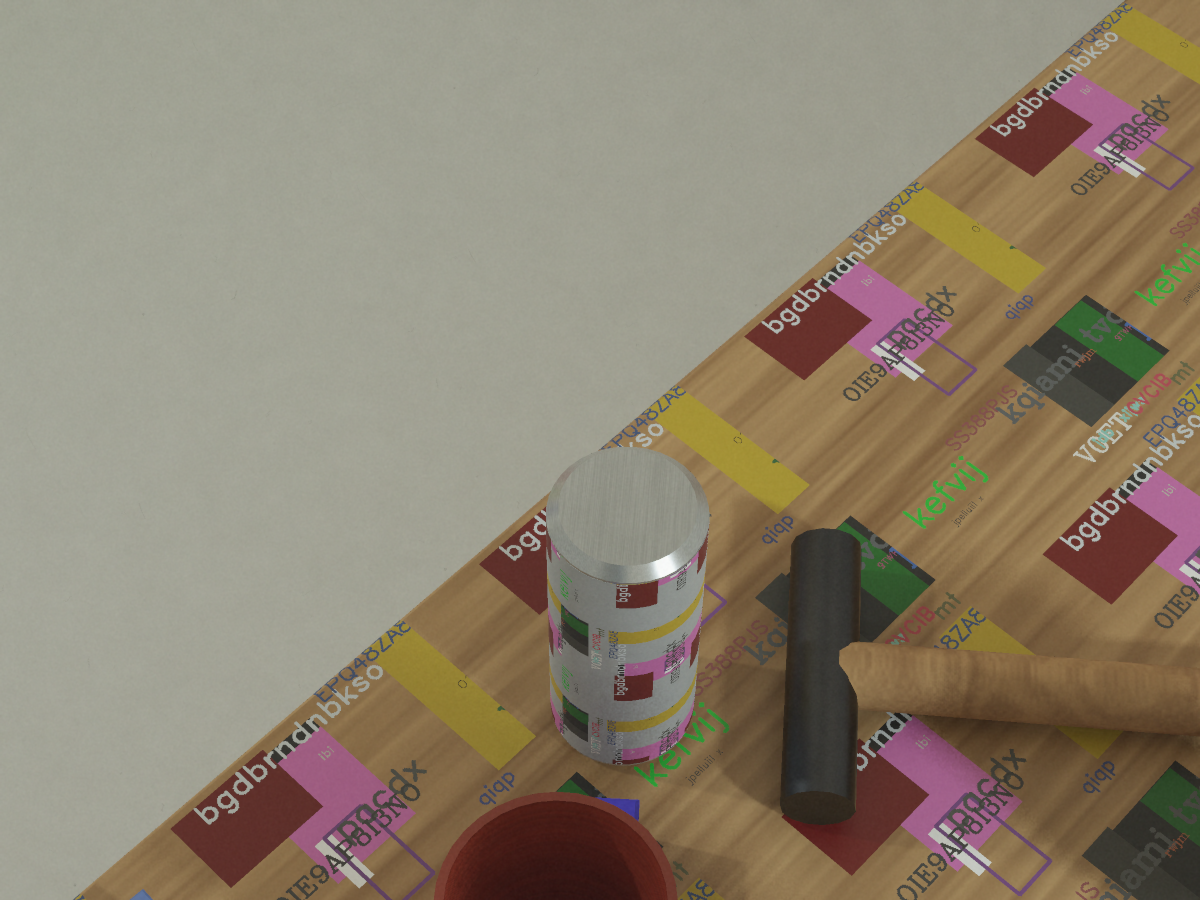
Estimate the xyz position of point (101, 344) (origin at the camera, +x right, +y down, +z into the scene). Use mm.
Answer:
(-450, -95, 2009)

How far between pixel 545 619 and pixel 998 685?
0.563 ft

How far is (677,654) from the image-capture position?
75.6 cm

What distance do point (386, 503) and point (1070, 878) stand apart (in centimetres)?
118.1

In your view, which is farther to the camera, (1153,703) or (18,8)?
(18,8)

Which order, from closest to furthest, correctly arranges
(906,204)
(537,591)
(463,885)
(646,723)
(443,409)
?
(463,885)
(646,723)
(537,591)
(906,204)
(443,409)

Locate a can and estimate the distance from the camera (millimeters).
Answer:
(625,602), 715 millimeters

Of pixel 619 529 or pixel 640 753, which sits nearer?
pixel 619 529

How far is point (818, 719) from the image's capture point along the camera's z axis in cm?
79.4

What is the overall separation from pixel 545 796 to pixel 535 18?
1.655 meters

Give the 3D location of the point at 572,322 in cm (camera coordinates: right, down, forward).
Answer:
(-2.5, -11.6, 202.6)

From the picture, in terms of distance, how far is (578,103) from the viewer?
218.4 cm

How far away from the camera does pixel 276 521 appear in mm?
1900

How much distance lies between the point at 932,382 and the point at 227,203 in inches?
51.38

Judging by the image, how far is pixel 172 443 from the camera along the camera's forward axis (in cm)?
194.6

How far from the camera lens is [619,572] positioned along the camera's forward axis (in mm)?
705

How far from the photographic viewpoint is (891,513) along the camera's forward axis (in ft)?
2.877

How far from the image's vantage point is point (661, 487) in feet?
2.367
